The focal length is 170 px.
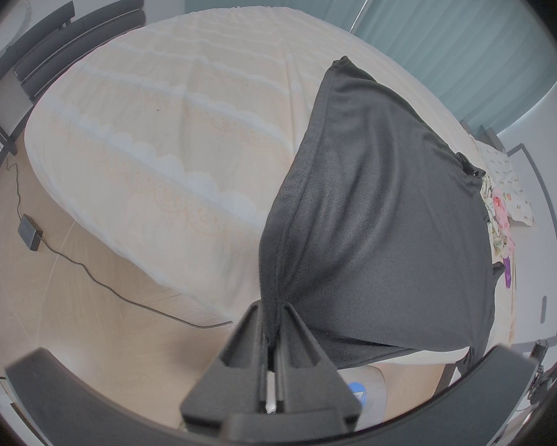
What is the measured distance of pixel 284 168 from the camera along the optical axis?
123mm

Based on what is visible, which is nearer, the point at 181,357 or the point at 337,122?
the point at 337,122

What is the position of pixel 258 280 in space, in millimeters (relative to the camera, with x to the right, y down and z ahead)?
(-13, 36, 100)

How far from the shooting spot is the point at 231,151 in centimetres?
11.6

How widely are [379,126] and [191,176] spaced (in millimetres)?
219

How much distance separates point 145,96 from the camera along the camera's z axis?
0.352ft

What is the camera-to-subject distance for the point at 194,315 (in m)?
0.420

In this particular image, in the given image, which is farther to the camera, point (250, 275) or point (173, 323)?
point (173, 323)

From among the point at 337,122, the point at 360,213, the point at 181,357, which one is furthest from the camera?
the point at 181,357

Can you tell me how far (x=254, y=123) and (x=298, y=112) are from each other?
0.173 ft

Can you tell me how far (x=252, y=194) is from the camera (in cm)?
11.1

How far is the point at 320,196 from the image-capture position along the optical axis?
0.119m

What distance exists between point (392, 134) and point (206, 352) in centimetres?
65.8

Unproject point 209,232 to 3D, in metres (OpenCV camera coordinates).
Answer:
(-0.043, 0.006, 0.098)

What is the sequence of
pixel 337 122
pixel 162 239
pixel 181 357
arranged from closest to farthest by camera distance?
pixel 162 239 < pixel 337 122 < pixel 181 357

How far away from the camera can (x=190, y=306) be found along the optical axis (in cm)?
42.7

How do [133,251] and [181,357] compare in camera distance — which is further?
[181,357]

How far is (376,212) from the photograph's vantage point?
136 millimetres

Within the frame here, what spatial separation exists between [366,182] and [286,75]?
0.557 ft

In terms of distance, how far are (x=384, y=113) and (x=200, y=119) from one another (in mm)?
236

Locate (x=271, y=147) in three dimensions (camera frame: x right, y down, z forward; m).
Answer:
(-0.005, -0.061, 0.127)

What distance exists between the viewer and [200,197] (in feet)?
0.330

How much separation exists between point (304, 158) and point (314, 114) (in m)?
0.065
